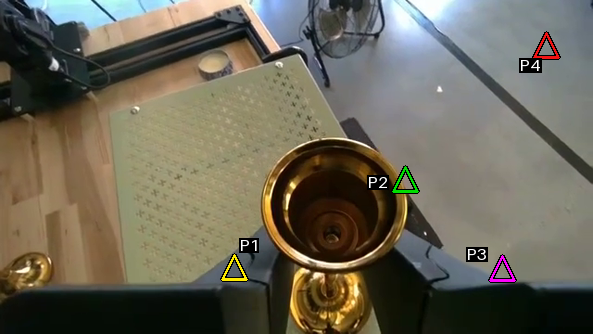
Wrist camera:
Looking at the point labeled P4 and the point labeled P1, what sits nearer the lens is the point labeled P1.
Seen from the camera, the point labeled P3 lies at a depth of 3.9 feet.
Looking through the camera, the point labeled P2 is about 4.5 feet away.
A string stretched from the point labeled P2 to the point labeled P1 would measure 4.6 feet.
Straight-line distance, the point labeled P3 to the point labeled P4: 4.8 feet.
